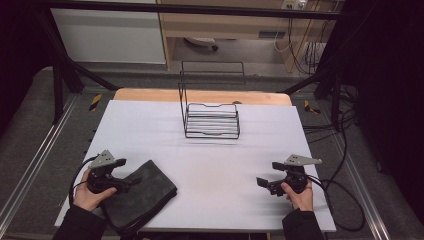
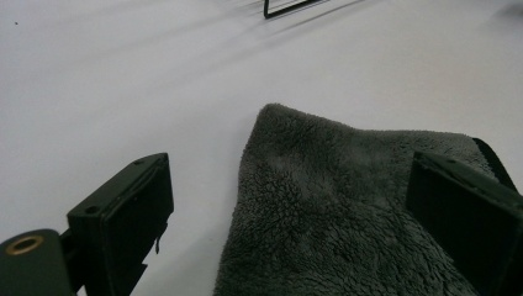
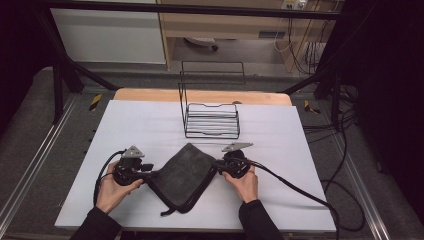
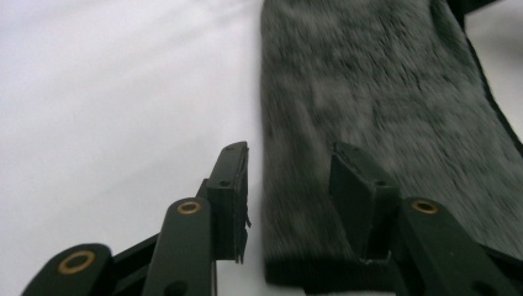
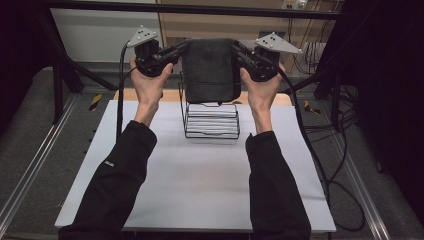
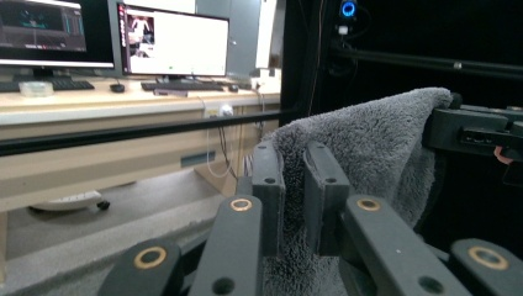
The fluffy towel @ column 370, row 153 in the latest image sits 142 mm from the camera.
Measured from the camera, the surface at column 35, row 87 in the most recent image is 1038 mm away.
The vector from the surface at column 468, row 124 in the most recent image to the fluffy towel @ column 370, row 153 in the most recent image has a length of 68 mm.
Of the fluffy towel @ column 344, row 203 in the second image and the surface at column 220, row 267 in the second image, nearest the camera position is the surface at column 220, row 267 in the second image.
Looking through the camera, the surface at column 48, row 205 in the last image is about 1442 mm away.
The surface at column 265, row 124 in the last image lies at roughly 1651 mm from the camera.
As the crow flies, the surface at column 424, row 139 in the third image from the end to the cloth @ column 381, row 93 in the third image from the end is 39 mm.
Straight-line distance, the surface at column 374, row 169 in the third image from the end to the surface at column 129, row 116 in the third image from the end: 133 mm.
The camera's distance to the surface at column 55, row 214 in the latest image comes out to 1519 mm.
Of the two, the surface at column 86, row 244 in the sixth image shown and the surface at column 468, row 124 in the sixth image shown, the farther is the surface at column 86, row 244 in the sixth image shown.
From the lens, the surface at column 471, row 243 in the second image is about 69 mm away.
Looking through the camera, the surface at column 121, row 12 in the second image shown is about 256 mm away.
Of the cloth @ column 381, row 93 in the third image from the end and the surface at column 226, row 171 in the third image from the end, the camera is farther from the cloth @ column 381, row 93 in the third image from the end.
